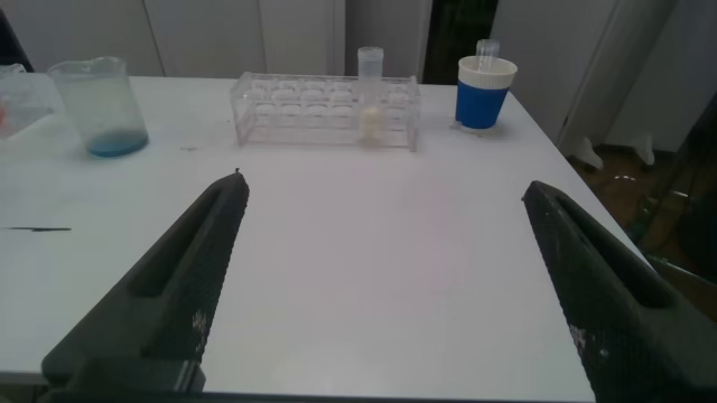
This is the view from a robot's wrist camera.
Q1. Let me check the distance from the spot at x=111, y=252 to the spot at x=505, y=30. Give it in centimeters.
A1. 153 cm

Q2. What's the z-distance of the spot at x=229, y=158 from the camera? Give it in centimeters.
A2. 46 cm

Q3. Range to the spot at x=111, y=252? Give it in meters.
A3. 0.34 m

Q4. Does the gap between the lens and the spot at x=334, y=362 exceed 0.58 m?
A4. nope

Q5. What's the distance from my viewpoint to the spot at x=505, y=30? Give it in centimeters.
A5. 141 cm

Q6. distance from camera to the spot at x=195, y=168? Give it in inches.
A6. 18 in

